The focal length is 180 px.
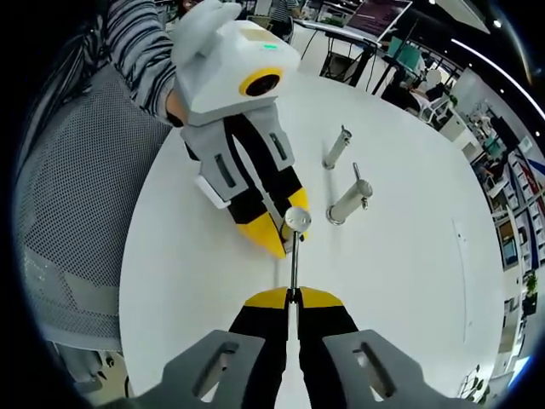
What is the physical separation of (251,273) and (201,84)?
15.7 centimetres

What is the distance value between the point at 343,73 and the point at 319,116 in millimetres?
2422

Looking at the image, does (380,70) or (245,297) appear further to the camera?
(380,70)

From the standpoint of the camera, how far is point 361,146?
0.287m

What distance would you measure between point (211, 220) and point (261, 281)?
0.265 ft

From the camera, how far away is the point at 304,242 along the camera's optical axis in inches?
7.43

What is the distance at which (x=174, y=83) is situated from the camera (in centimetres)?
9.3

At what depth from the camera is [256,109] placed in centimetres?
13.4

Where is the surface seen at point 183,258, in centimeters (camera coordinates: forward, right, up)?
(15.5, -9.9, -4.9)

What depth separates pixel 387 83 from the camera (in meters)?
1.400

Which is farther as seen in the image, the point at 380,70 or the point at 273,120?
the point at 380,70

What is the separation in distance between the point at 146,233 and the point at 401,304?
1.044 ft

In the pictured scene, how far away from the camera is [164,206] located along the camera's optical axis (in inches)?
6.82

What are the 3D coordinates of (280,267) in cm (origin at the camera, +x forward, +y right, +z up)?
(17.2, -0.3, -5.8)

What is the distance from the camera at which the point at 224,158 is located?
122 mm

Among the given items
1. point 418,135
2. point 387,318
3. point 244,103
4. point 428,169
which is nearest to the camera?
point 244,103

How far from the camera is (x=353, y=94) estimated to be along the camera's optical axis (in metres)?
0.408

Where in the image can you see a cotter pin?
(294, 256)
